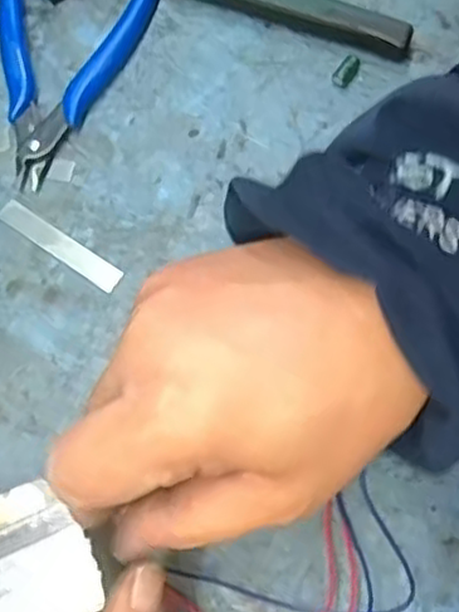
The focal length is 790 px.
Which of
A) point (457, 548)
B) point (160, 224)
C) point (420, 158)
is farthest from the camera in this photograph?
point (160, 224)

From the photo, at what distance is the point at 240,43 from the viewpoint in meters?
0.390

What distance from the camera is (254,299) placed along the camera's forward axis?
23.6 centimetres

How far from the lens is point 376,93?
15.08 inches

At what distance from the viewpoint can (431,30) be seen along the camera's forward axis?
0.392 meters

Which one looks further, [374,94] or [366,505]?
[374,94]

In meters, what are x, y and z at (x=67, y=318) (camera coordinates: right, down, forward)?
(-0.072, 0.005, 0.354)

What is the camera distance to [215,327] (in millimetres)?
228

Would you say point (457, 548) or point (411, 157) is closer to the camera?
point (411, 157)

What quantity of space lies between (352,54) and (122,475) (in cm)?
25.0

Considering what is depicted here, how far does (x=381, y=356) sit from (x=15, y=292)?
189mm

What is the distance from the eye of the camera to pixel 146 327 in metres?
0.233

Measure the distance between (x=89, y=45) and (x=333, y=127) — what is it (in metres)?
0.131

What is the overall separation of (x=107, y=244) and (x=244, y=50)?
4.81 inches

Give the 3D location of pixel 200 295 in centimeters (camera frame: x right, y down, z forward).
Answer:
(-0.9, -0.3, 23.8)

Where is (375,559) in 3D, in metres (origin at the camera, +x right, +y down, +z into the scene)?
(0.057, 0.099, 0.321)

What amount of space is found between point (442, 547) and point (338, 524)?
41 millimetres

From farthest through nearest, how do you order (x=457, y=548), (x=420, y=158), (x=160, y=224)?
(x=160, y=224) > (x=457, y=548) > (x=420, y=158)

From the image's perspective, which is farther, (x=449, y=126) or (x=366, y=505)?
(x=366, y=505)

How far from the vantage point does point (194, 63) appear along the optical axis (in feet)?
1.268

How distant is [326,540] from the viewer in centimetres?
32.5

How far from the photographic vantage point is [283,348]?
22.9 cm

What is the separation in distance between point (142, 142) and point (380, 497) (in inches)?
7.58
